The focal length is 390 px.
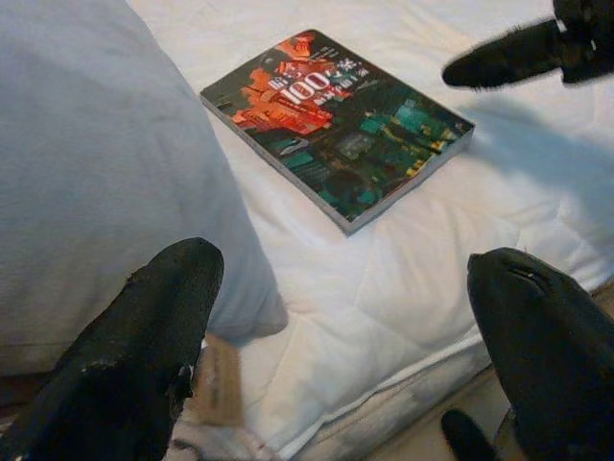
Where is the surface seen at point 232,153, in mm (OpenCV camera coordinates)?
(-67, -69, 335)

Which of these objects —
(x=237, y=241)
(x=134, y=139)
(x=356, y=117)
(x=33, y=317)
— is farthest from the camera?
(x=356, y=117)

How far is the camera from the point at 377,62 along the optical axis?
403mm

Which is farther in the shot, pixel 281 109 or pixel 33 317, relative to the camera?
pixel 281 109

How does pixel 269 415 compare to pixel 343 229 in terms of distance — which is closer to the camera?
pixel 269 415

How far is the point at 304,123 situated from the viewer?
0.342m

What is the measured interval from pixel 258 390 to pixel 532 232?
0.811 ft

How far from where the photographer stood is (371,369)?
11.00 inches

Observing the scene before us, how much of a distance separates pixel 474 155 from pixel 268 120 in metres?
0.180

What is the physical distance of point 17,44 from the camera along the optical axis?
141 mm

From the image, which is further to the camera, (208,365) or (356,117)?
(356,117)

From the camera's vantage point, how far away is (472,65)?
287mm

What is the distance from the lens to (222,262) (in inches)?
4.29

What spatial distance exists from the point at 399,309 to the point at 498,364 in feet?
0.673

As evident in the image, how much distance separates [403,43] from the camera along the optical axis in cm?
42.0

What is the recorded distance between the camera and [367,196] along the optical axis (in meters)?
0.301

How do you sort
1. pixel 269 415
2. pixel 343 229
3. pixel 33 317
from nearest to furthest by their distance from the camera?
pixel 33 317, pixel 269 415, pixel 343 229

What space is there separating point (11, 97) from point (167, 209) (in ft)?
0.201

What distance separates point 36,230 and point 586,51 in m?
0.303

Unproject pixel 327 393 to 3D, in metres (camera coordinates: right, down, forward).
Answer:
(0.011, 0.108, 0.267)

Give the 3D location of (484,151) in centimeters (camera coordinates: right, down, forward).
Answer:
(14.9, -7.1, 33.7)

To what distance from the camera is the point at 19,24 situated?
14.8 cm
